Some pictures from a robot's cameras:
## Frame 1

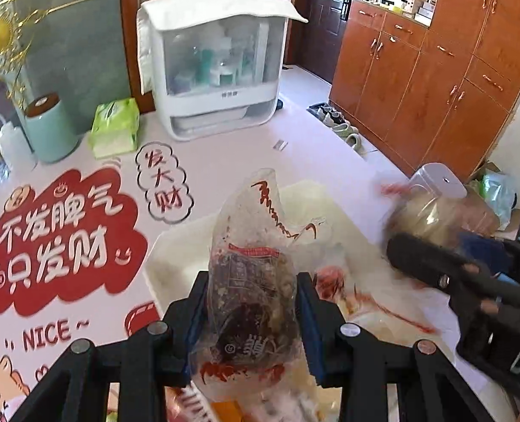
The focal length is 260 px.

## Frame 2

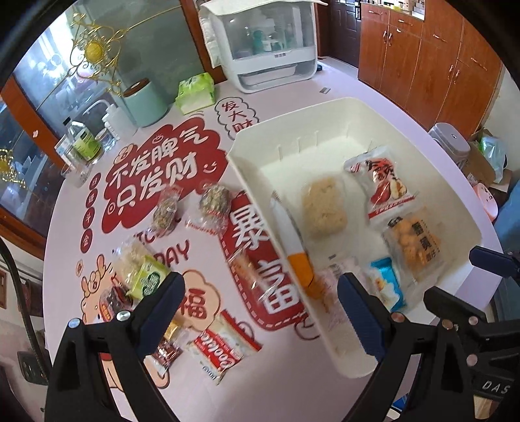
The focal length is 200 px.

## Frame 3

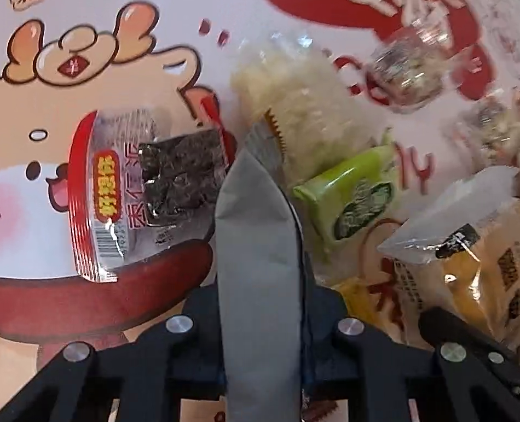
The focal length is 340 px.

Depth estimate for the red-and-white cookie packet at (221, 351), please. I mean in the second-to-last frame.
That's 7.7 in.
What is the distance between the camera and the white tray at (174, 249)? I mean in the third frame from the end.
Depth: 11.4 in.
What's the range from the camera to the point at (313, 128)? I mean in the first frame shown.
Depth: 22.8 in.
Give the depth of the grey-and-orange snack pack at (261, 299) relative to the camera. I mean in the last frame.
Roughly 3.0 in.
